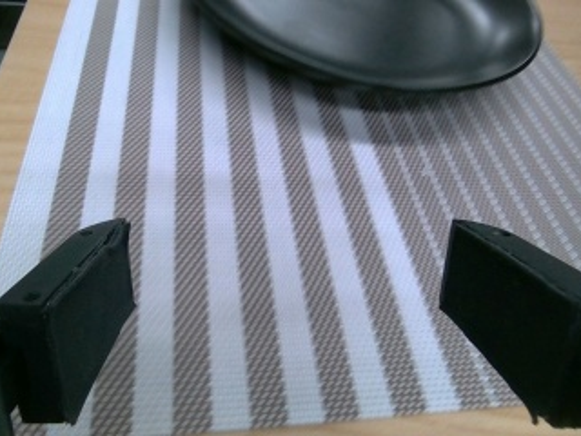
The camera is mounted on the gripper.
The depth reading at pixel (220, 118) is 0.178 meters.
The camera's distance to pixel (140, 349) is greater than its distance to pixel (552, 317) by 0.047 meters.
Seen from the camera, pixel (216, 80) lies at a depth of 0.192 meters.
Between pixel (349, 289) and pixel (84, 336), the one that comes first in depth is pixel (84, 336).
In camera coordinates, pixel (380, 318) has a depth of 0.142 meters.
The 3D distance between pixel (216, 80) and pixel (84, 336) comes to 0.152 meters.
